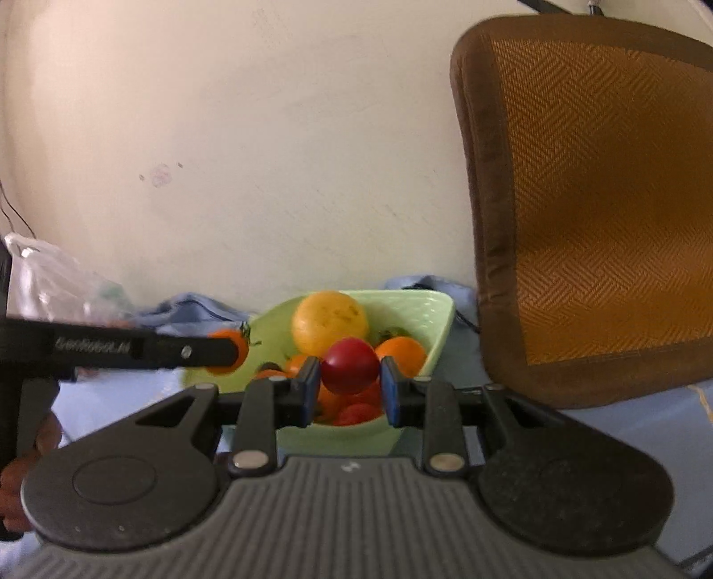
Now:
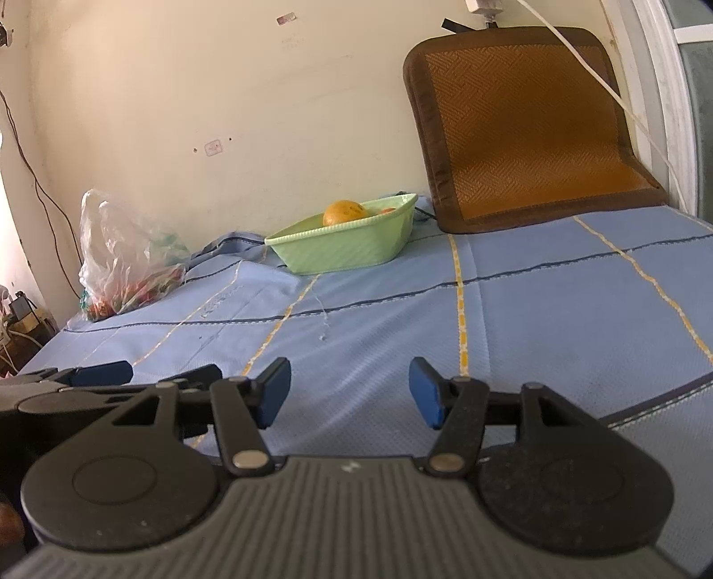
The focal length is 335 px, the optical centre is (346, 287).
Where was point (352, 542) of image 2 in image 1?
on the gripper
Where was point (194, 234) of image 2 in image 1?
[148, 286]
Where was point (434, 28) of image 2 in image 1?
[504, 0]
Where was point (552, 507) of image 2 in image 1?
on the gripper
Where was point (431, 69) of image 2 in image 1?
[501, 67]
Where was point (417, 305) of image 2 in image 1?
out of view
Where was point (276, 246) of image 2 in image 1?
hidden
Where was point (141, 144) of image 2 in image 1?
[88, 163]
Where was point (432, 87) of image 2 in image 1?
[501, 101]
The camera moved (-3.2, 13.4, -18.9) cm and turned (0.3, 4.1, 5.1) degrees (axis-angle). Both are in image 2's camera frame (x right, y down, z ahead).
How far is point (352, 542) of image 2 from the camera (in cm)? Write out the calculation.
In image 1: it moves with the camera, so can't triangulate
Depth by eye ≈ 3.8 cm
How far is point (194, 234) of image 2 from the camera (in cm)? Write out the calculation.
In image 1: (148, 286)
Lens distortion: too large to triangulate
Depth by eye ≈ 61.6 cm
